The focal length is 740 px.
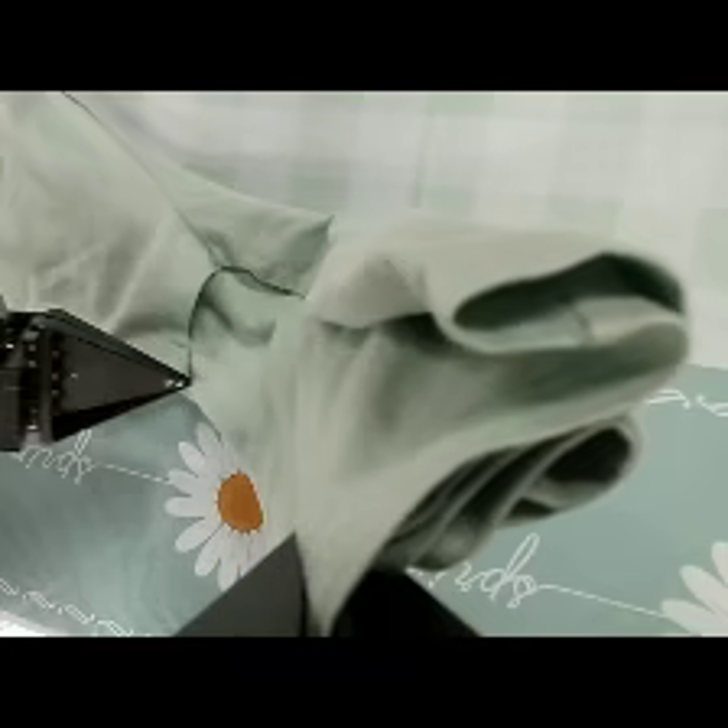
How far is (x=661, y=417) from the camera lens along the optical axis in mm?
398

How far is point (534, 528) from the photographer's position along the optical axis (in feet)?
1.39

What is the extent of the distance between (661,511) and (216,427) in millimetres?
270

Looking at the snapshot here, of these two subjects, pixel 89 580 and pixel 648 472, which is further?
pixel 89 580

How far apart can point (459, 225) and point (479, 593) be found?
215mm

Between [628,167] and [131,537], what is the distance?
0.40 metres

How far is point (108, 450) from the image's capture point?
53.4 centimetres

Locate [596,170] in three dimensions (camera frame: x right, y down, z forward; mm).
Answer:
(151, -126, 402)

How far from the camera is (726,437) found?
387 mm

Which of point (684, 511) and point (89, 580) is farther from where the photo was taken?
point (89, 580)

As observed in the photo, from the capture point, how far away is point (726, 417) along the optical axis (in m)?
0.39

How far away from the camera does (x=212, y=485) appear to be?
502mm

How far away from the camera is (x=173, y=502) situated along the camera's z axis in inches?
20.29

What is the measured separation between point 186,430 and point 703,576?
1.055 feet

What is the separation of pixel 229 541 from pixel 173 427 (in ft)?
0.28

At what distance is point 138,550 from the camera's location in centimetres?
53.0

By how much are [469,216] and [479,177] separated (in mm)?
22

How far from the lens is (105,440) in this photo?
1.753 feet

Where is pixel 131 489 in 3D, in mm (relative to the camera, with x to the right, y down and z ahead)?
(-131, 60, 529)

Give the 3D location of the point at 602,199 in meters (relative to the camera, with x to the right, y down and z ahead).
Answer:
(0.154, -0.110, 0.402)
